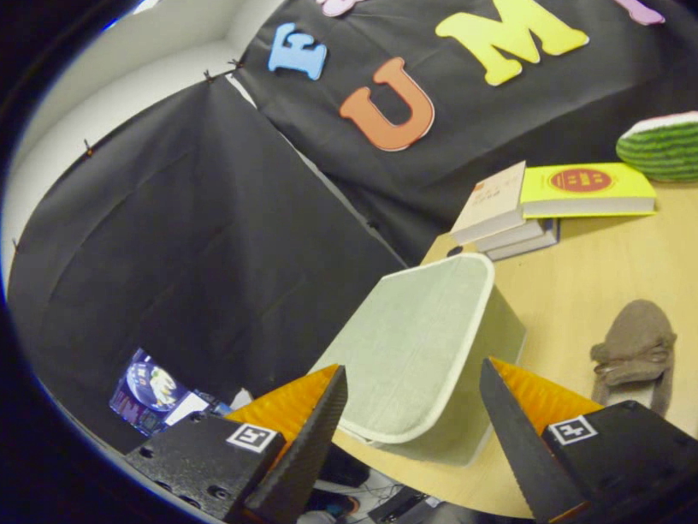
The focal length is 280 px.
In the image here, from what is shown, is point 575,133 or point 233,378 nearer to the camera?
point 575,133

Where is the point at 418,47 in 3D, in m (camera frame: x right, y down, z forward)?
(0.150, -0.703, 0.530)

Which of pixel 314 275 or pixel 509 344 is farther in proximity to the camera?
pixel 314 275

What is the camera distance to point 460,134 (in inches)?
26.45

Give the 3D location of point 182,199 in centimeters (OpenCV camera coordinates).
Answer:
(-64.8, -24.9, 87.5)

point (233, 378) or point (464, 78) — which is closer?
point (464, 78)

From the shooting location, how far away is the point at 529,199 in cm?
41.7

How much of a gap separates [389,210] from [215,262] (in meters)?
0.692

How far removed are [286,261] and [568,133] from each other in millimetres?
1029

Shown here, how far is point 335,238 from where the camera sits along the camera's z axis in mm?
1070

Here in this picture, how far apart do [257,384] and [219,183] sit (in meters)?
0.869

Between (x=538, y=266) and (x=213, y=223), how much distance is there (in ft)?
3.307

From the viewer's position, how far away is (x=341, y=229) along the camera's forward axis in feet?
3.542

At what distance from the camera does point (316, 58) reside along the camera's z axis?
0.710 m

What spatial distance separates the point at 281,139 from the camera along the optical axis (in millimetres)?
1015

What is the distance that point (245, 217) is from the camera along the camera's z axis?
0.960m

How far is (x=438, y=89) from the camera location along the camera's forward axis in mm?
604
